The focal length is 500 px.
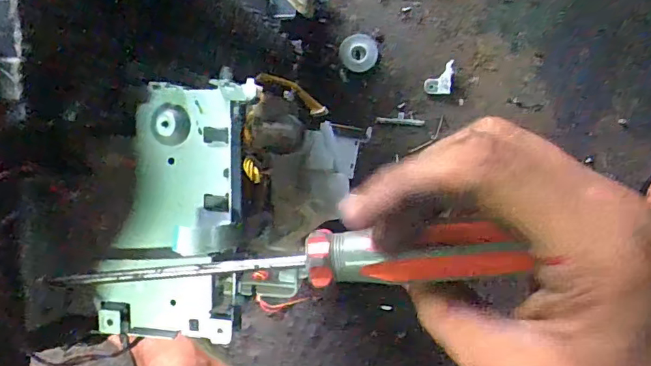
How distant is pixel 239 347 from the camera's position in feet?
1.994

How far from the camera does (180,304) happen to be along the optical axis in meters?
0.216

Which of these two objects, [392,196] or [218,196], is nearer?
[392,196]

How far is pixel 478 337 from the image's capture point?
0.169 m

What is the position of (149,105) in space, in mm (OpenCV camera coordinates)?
(-74, -32, 211)

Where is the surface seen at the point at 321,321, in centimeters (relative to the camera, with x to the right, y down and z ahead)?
(-0.5, 16.2, 59.0)

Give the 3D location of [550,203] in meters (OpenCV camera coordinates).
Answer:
(0.062, 0.006, 0.138)

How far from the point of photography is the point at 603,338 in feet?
0.465

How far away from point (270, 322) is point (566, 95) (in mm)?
430

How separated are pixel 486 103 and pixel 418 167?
46.3 centimetres

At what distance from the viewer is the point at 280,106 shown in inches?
12.46

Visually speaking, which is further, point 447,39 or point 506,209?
point 447,39

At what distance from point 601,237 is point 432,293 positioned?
0.066 m

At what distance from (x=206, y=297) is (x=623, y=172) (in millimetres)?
489

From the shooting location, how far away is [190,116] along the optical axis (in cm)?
20.7

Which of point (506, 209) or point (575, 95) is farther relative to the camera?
point (575, 95)

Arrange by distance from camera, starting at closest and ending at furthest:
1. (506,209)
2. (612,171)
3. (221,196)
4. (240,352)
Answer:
1. (506,209)
2. (221,196)
3. (612,171)
4. (240,352)

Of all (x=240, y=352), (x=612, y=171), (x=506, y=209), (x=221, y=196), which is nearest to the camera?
(x=506, y=209)

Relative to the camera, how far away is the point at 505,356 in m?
0.160

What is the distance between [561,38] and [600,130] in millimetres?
111

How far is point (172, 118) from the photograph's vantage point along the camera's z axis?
0.206m

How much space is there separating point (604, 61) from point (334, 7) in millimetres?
307

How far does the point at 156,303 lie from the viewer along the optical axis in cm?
21.9
